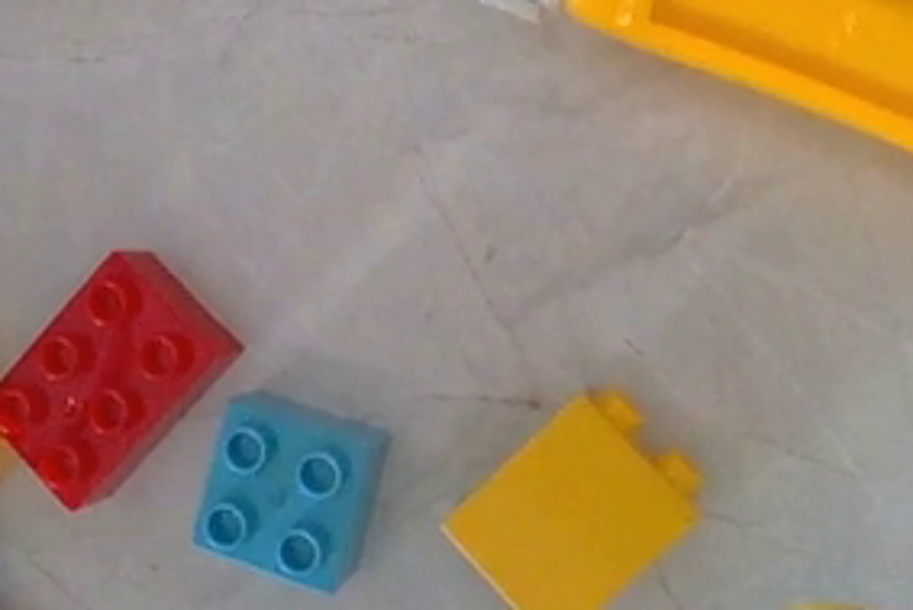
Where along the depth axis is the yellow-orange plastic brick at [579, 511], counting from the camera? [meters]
I'd estimate 0.241 m.
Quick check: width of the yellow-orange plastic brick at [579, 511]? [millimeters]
Close to 39 mm.
